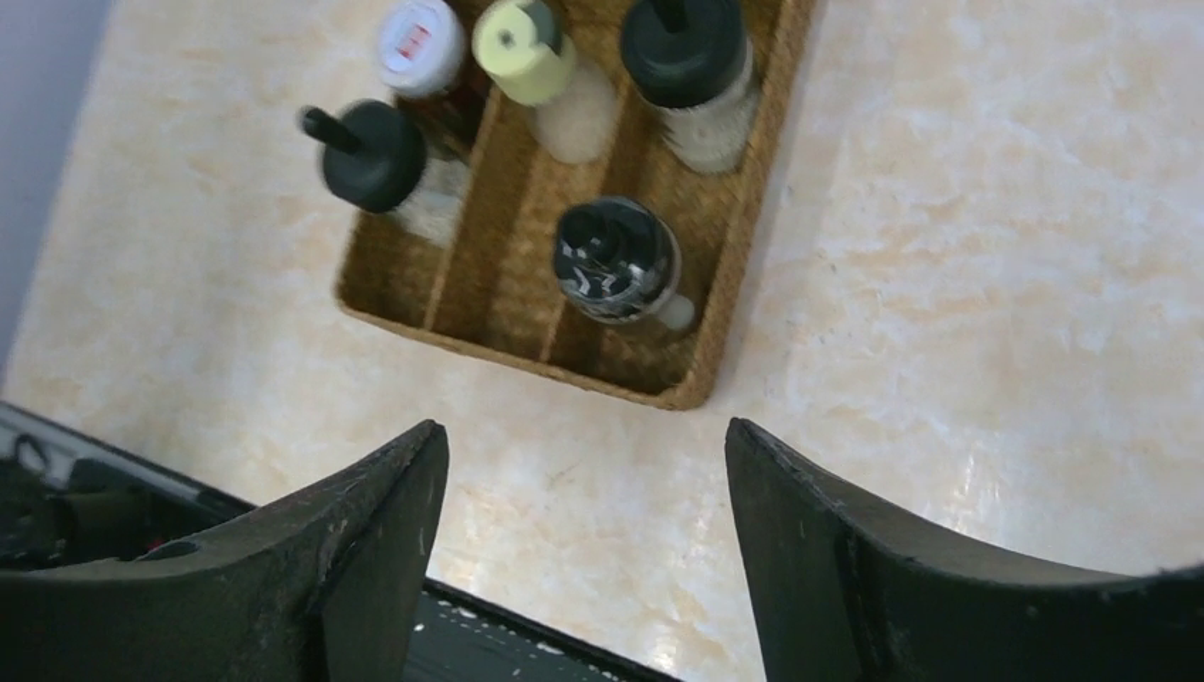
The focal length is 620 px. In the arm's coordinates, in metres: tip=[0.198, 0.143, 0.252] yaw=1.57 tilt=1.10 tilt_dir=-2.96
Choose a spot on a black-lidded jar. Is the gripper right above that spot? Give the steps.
Black-lidded jar: at (621, 269)
Where the gripper would land: (730, 454)
Error right in the picture ~ -0.029 m
Error up in the picture ~ 0.081 m
Picture right, in the arm's axes = (cos(yaw), sin(yaw)) = (cos(1.57), sin(1.57)) = (0.001, 1.000)
Picture up, in the arm's axes = (-sin(yaw), cos(yaw)) = (-1.000, 0.001)
Move = error right * picture right + error up * picture up = -0.029 * (0.001, 1.000) + 0.081 * (-1.000, 0.001) = (-0.081, -0.029) m
Target = tip + move = (0.198, 0.143) + (-0.081, -0.029) = (0.117, 0.114) m
Length of the move = sqrt((-0.081)**2 + (-0.029)**2) = 0.086 m
Lined up (within 0.02 m)? 0.086 >= 0.02, so no
